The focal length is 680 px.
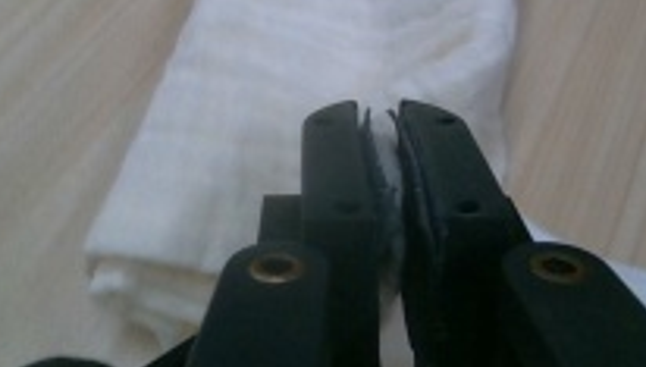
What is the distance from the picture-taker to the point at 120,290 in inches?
4.73

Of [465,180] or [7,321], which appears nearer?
[465,180]

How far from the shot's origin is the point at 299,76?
14.6 centimetres

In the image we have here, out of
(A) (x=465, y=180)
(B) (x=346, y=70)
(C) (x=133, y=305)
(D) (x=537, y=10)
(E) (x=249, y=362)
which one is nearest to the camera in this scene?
(E) (x=249, y=362)

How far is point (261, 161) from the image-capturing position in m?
0.129

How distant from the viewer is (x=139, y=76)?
152mm

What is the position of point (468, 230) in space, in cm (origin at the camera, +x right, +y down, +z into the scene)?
(1.6, 0.5, 7.7)

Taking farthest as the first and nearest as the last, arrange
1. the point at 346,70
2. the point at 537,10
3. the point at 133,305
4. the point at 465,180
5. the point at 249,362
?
the point at 537,10, the point at 346,70, the point at 133,305, the point at 465,180, the point at 249,362

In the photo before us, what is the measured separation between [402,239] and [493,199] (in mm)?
16

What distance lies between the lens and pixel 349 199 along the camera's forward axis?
8.2 centimetres

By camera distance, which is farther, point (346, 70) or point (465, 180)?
point (346, 70)

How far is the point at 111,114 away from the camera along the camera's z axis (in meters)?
0.147

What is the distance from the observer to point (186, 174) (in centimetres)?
12.5

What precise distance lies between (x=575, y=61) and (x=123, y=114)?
10.7 cm

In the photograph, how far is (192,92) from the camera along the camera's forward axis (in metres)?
0.141

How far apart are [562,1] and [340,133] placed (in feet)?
0.345

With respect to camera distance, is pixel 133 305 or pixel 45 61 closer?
pixel 133 305

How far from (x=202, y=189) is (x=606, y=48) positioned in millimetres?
108

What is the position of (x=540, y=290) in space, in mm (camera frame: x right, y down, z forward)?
(22, 10, 69)

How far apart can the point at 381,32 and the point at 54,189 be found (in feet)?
0.260

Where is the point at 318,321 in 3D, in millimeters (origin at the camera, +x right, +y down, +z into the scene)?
(0, 13, 65)

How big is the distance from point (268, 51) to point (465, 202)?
0.273 ft

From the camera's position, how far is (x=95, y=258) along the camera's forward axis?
0.427ft
